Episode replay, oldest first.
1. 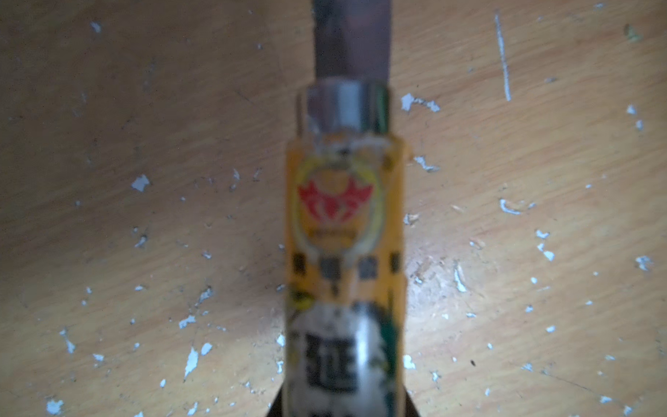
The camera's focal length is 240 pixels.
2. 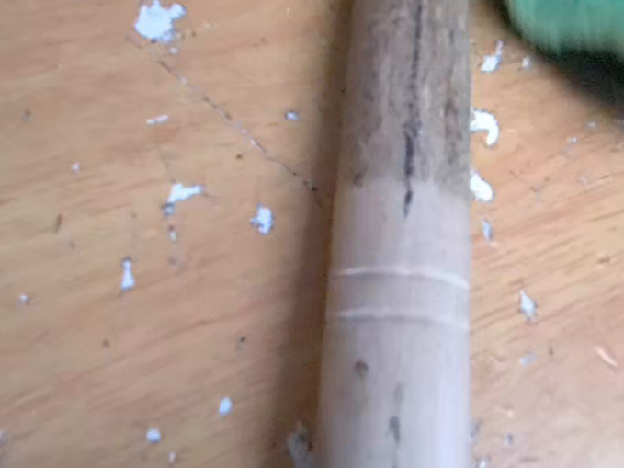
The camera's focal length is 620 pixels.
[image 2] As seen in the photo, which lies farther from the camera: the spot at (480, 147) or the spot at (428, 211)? spot at (480, 147)
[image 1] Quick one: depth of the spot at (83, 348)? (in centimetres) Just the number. 11.7
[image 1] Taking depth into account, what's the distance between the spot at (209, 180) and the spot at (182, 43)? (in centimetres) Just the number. 5.0
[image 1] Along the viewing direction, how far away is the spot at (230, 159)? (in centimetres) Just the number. 10.4
